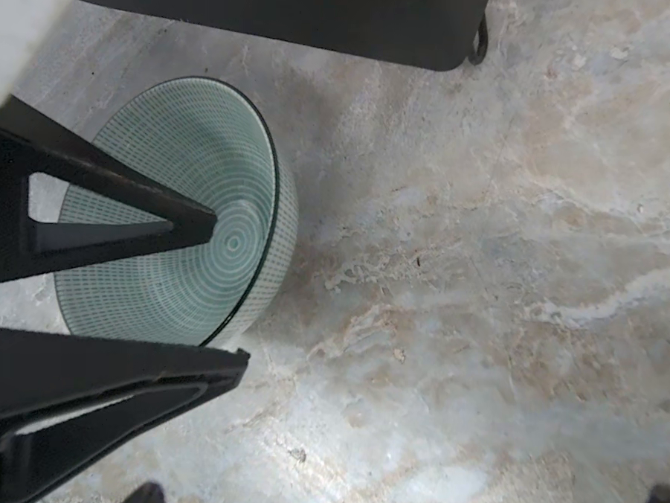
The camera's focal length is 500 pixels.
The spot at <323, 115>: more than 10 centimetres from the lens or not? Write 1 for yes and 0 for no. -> 1
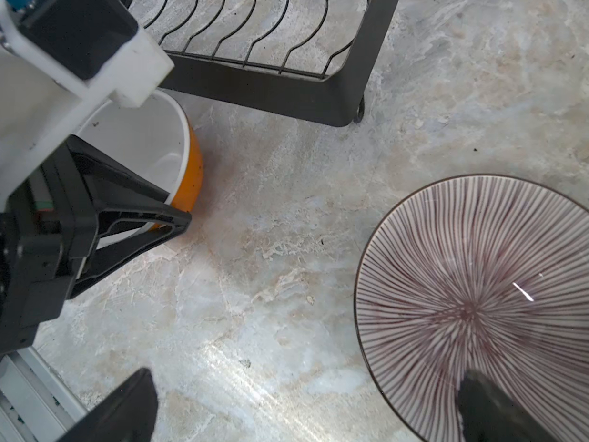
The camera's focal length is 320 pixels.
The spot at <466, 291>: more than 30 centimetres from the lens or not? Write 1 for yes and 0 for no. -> 0
